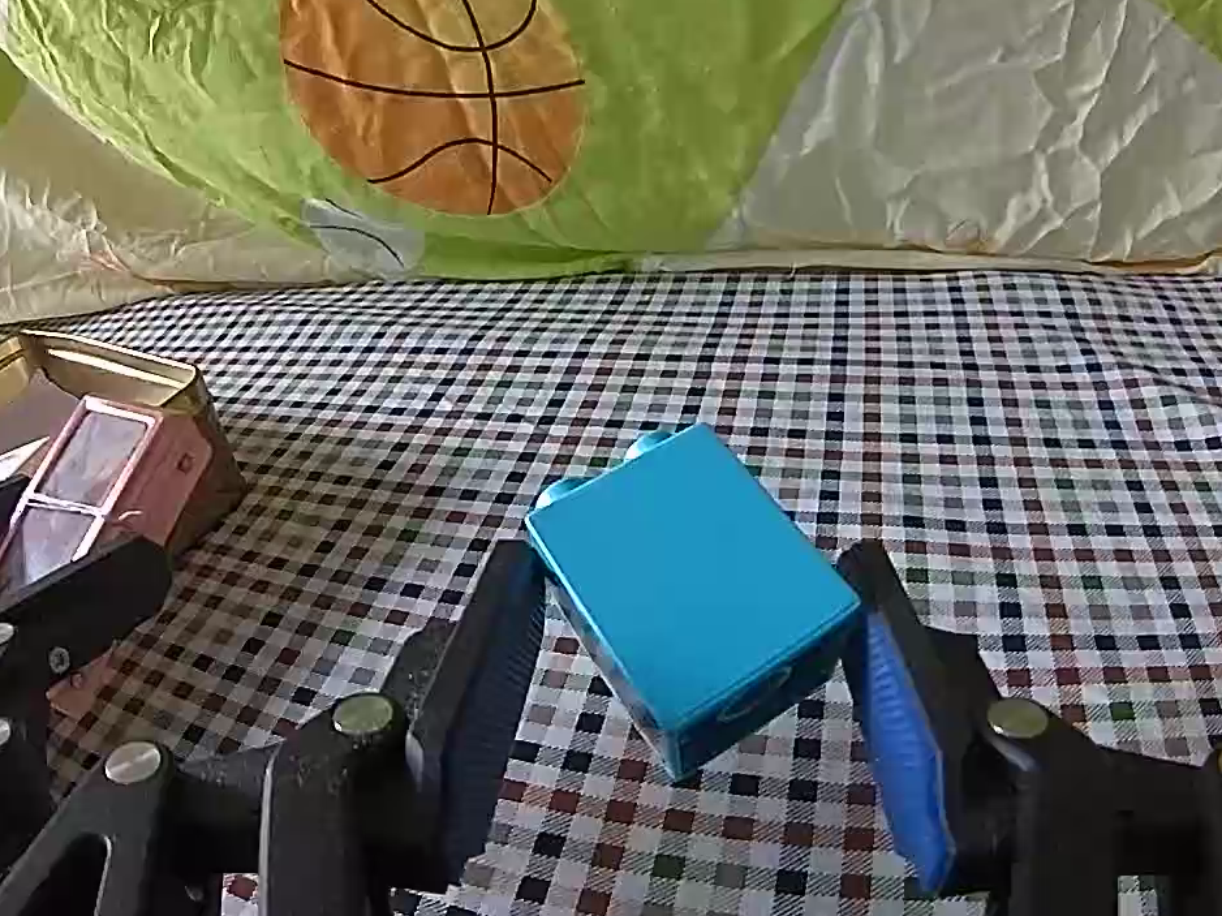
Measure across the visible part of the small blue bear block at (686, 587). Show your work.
True size ≈ 3.2 cm
Edge pixels: (590, 650), (790, 520)
Apparent size = √((790 - 590)² + (650 - 520)²) = 239 px
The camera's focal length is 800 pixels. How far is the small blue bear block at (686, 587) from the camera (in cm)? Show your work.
Distance = focal length · true size / apparent size = 800 · 3.2 / 239 = 10.7 cm
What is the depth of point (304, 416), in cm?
32.6
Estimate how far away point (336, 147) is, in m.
0.370
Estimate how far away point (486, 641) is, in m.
0.092
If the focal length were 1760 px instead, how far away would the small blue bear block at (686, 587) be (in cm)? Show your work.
Distance = focal length · true size / apparent size = 1760 · 3.2 / 239 = 23.6 cm
